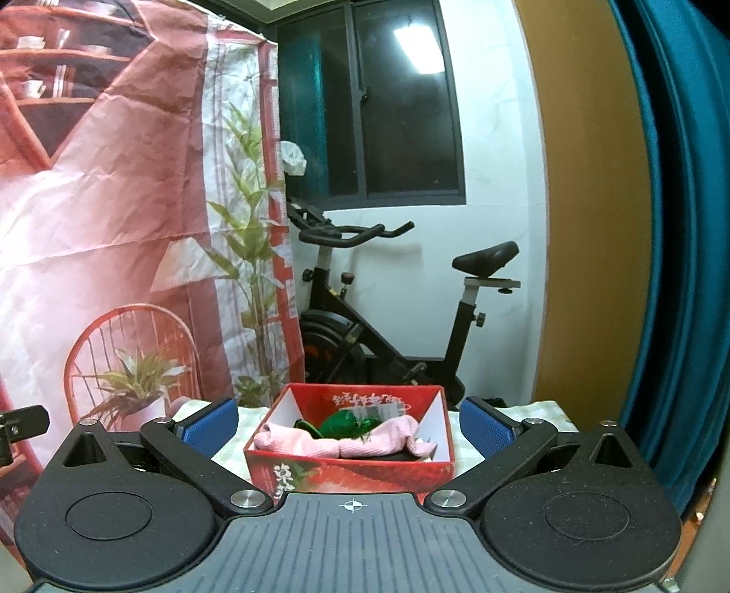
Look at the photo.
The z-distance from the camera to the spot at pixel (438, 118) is 138.3 cm.
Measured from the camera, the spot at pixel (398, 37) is 129.7 cm away.
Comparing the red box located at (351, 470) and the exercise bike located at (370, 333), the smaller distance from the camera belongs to the red box.
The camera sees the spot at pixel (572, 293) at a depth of 72.1 cm.
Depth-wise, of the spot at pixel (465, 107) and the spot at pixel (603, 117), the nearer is the spot at pixel (603, 117).
